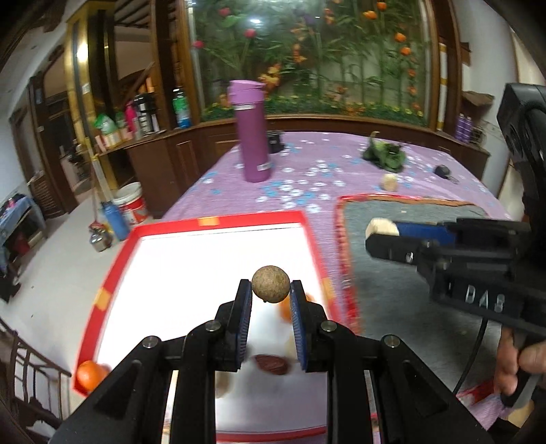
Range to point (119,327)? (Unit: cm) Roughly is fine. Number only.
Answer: 18
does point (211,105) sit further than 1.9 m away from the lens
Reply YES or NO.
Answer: NO
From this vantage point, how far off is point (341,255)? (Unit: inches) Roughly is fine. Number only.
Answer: 10
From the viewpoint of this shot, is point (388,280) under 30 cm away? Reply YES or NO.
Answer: YES
